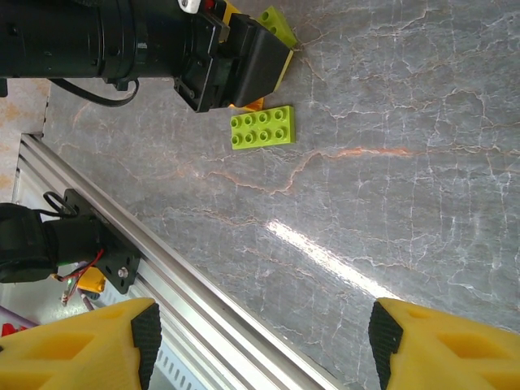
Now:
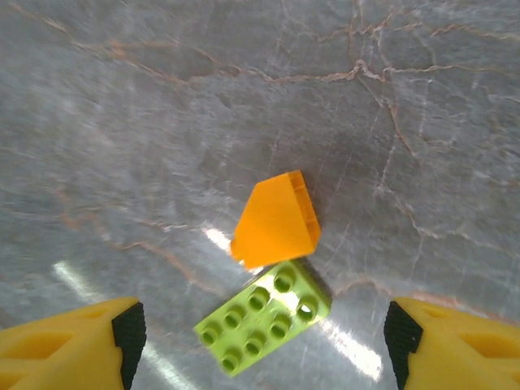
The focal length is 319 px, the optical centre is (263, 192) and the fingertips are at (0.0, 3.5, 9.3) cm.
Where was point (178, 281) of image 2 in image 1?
[231, 186]
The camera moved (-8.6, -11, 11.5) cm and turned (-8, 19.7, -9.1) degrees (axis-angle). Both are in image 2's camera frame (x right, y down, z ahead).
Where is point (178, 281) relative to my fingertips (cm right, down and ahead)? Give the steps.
Match in image 1: (231, 186)
Lens distortion: small
Corrected for the turn = (231, 186) rotated by (8, -19.7, 9.1) degrees = (116, 123)
Parallax in y = 123 - 281 = -158 px
Pixels from centre = 123 - 192 = -69 px
Depth = (focal length × move down - pixels from centre × move ahead) / parallax = (319 × (-11) - (-69) × 11.5) / (-158) = (-3509 - (-793.5)) / (-158) = -2715.5 / (-158) = 17.2 cm
Right of the camera = (x - centre x) × depth / focal length = (178 - 263) × 17.2 / 319 = -4.6 cm
Down from the camera = (y - centre y) × depth / focal length = (281 - 192) × 17.2 / 319 = 4.8 cm
Offset = (right, down, depth) - fingertips = (-4.6, 4.8, 17.2) - (0.0, 3.5, 9.3) = (-4.6, 1.3, 7.9) cm
Between the fingers? no
